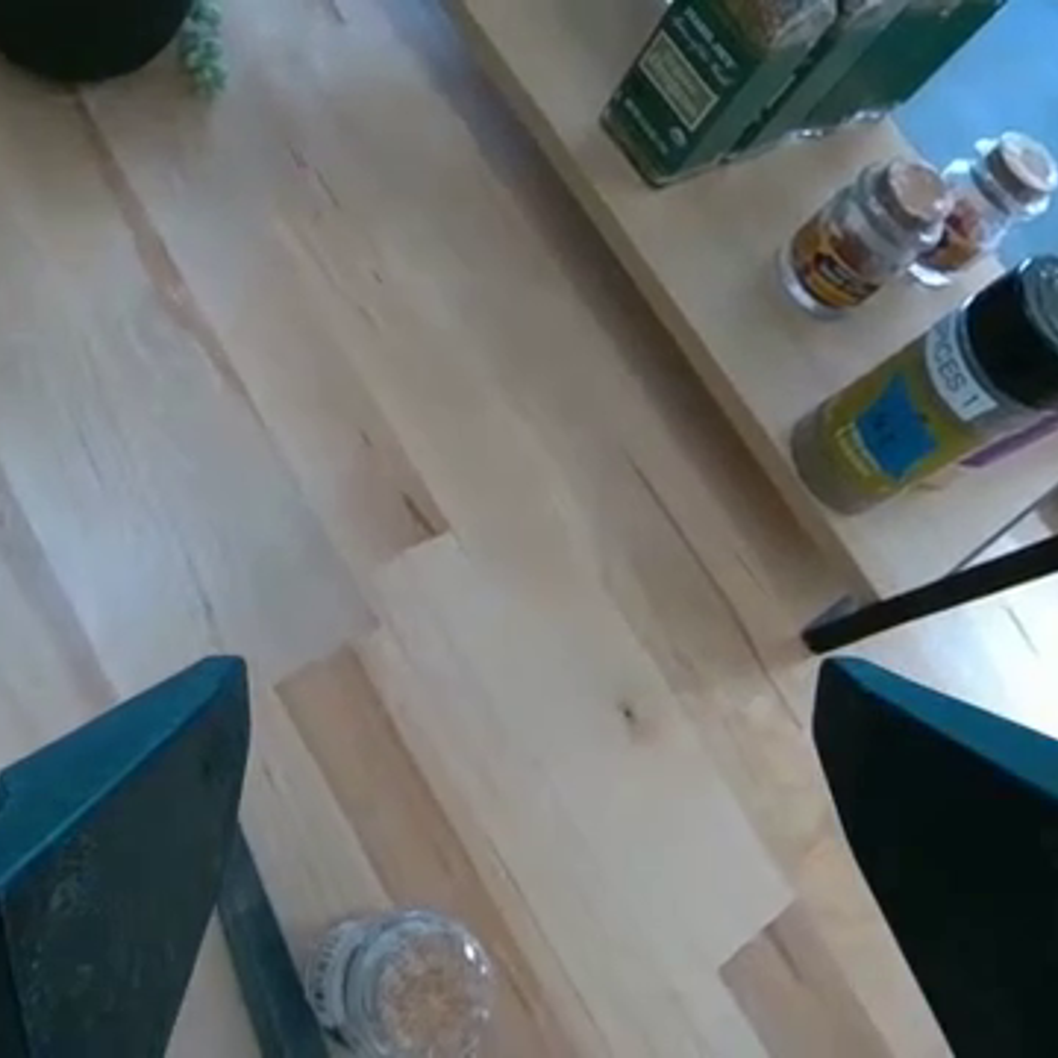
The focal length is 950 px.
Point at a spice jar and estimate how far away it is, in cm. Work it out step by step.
Pixel: (877, 224)
Opposite edges: (832, 197), (899, 275)
Size in the image = sqrt((899 - 832)^2 + (275 - 197)^2) = 103 px
True size ≈ 4.0 cm
Depth = focal length * true size / size in the image = 950 * 4.0 / 103 = 36.9 cm
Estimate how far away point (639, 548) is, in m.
0.378
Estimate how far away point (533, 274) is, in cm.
41.2
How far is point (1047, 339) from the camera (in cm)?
27.2
